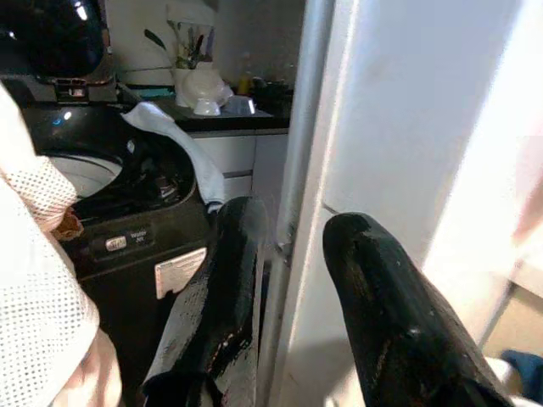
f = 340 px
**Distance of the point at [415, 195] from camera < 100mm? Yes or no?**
no

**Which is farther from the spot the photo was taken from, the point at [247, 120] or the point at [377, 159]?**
the point at [247, 120]

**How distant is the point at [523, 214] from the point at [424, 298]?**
roughly 336mm

